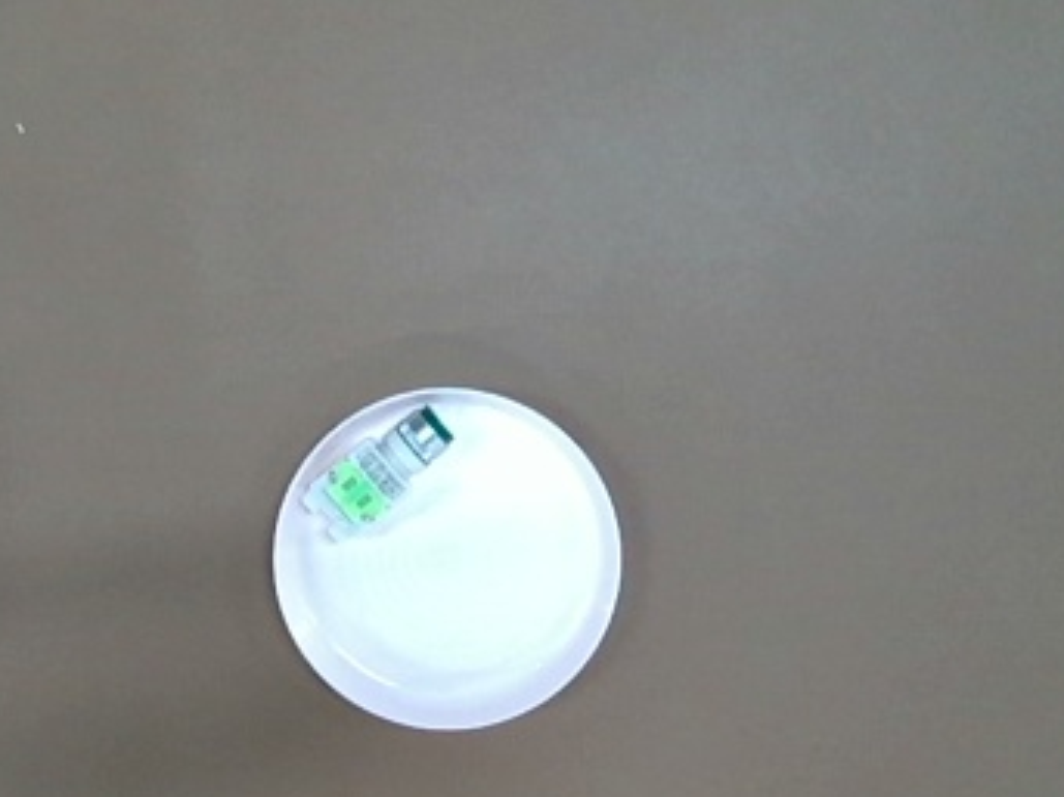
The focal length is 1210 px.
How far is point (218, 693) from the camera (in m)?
0.675
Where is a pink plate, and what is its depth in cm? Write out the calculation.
Position in the image: (491, 637)
Endpoints: (274, 559), (621, 559)
Apparent size = 621 - 274 = 347 px
Physical size ≈ 18.5 cm
Distance = focal length * physical size / apparent size = 1210 * 18.5 / 347 = 64.5 cm
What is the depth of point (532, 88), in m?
0.612
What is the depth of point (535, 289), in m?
0.630
